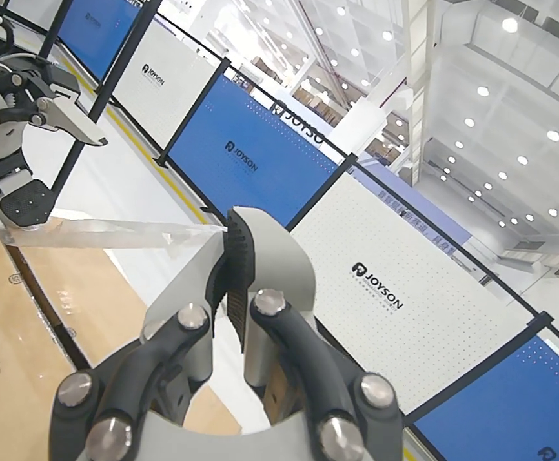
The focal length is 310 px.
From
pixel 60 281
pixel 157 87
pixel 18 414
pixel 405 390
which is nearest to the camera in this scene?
pixel 18 414

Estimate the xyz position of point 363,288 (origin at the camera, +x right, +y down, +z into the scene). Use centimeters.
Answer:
(55.9, 43.9, 227.1)

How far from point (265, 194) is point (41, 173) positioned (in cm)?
157.0

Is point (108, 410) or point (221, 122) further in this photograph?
point (221, 122)

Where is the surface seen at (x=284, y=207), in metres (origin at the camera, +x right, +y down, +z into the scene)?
(0.019, -0.139, 2.508)

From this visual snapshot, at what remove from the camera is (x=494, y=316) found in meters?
1.96

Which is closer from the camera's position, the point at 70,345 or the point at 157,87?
the point at 70,345

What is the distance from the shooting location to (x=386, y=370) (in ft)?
7.22

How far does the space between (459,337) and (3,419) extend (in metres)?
2.31

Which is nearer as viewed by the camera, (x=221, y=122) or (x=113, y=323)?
(x=113, y=323)

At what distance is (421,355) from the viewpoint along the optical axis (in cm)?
211.2

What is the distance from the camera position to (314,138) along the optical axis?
2473 mm

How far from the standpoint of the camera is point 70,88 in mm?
277

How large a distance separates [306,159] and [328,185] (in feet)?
0.88

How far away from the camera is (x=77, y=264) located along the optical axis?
0.927 ft

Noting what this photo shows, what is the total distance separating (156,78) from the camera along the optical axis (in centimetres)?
284.6

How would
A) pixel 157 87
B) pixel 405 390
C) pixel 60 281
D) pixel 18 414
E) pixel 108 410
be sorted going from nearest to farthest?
pixel 108 410 → pixel 18 414 → pixel 60 281 → pixel 405 390 → pixel 157 87

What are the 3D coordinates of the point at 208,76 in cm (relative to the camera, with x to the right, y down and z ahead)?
(-64.5, -134.1, 266.3)

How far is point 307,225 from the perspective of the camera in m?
2.44

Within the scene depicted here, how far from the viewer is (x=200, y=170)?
2.78 metres

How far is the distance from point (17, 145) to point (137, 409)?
0.30 metres

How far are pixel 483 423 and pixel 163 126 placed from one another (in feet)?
10.73

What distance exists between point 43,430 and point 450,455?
8.268 ft
